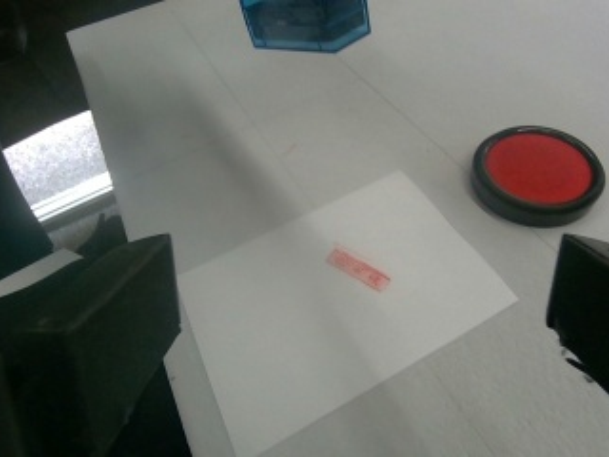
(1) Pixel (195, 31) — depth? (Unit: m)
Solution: 0.40 m
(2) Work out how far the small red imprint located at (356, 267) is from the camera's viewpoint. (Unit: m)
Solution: 0.22 m
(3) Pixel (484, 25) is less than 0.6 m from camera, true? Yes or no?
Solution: yes
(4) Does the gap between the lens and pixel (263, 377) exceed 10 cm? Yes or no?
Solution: yes
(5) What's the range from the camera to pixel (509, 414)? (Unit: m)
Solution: 0.17 m
